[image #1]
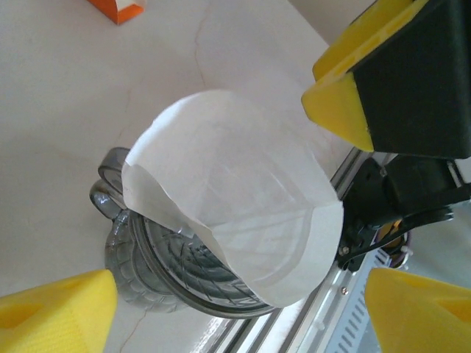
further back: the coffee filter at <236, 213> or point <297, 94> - point <297, 94>
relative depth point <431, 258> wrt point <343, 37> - 330 millimeters
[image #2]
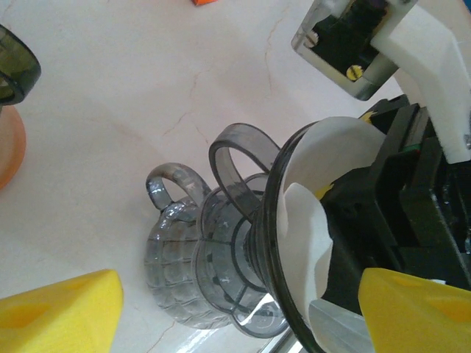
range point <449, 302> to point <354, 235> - 44 millimeters
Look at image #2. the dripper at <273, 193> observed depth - 101 millimeters
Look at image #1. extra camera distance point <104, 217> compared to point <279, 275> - 131 millimeters
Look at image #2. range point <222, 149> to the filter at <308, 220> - 49 millimeters
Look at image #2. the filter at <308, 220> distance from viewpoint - 99 millimeters
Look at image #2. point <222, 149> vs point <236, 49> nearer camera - point <222, 149>
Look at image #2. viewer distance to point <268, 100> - 362 millimeters
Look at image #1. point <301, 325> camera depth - 329 millimeters
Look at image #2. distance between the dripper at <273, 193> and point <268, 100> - 282 millimeters
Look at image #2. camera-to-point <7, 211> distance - 200 millimeters
